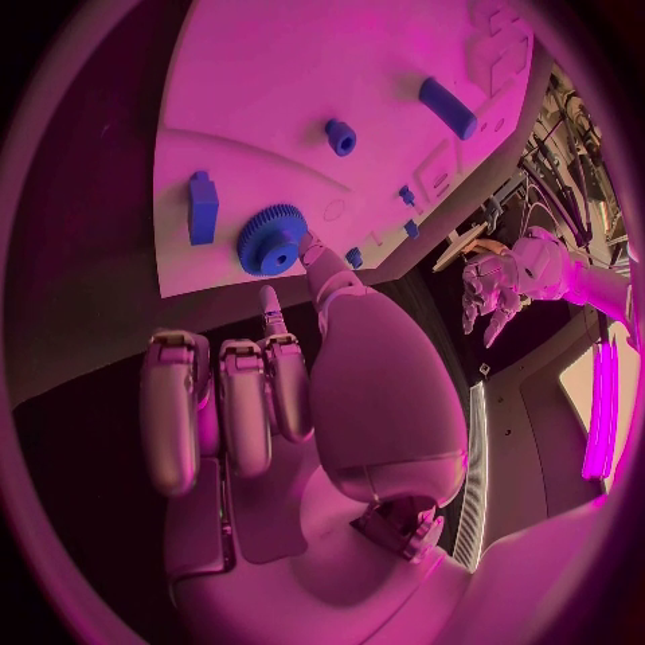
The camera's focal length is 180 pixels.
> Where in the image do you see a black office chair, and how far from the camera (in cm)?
not visible
